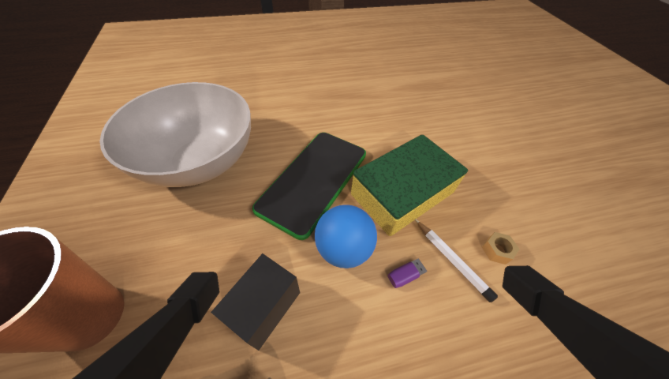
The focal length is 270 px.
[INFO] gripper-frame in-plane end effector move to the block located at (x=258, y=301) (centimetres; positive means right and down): (-7, +7)
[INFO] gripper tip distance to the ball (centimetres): 12
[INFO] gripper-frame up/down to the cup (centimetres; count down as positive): +5
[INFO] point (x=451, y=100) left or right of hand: right
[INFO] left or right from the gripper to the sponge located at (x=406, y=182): right
